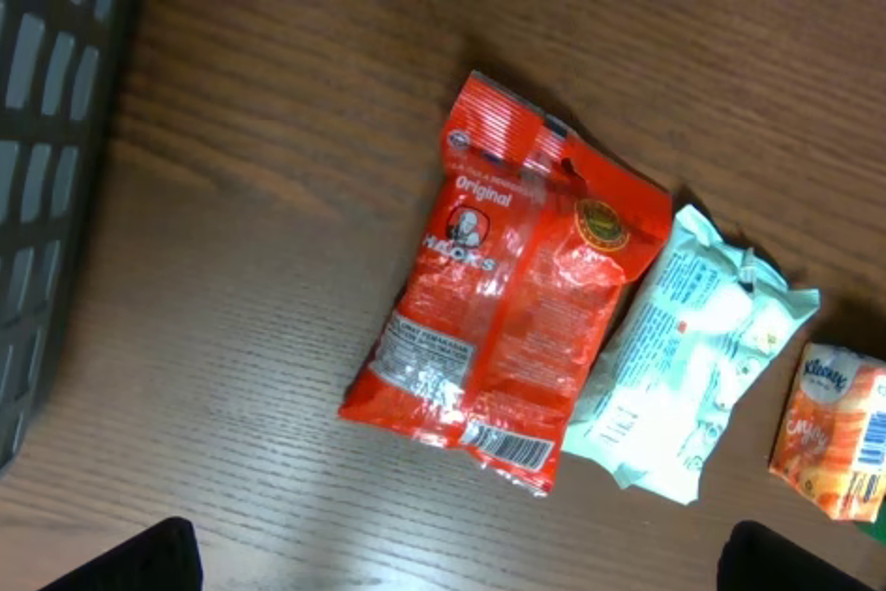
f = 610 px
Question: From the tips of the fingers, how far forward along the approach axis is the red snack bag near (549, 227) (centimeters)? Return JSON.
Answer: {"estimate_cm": 18.3}

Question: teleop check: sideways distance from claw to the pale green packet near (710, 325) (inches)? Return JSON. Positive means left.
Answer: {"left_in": -4.7}

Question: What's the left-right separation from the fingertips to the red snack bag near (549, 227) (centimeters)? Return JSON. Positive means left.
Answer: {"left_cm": -4.1}

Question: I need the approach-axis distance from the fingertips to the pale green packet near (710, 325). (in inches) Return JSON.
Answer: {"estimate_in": 7.4}

